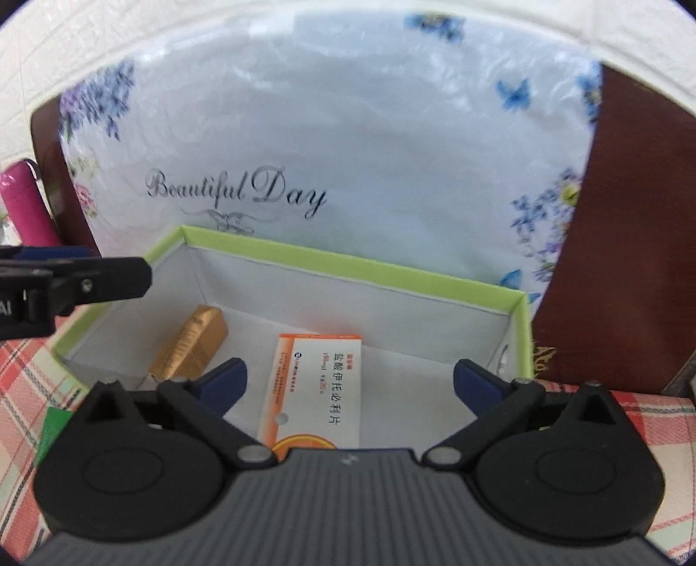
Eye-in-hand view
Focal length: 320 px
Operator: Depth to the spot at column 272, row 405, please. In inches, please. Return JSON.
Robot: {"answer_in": 8}
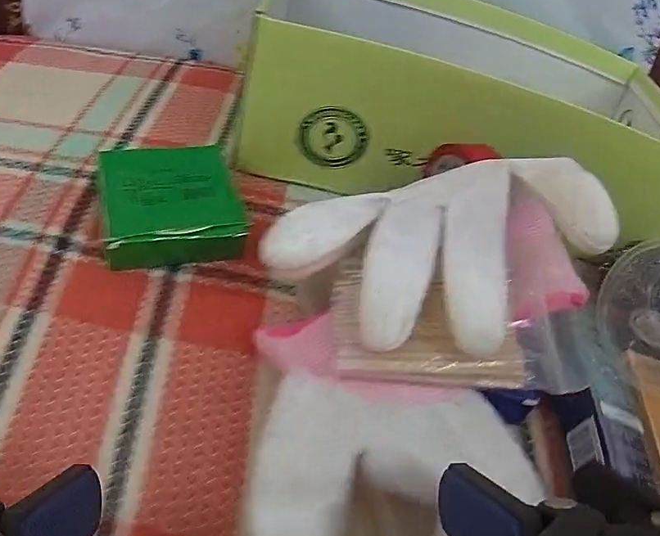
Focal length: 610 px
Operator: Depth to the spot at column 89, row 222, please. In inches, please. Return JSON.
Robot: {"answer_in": 10}
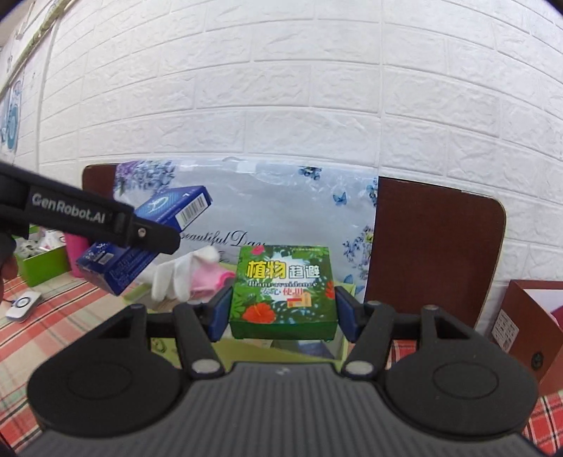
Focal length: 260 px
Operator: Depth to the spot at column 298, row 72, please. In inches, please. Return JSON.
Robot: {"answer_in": 13}
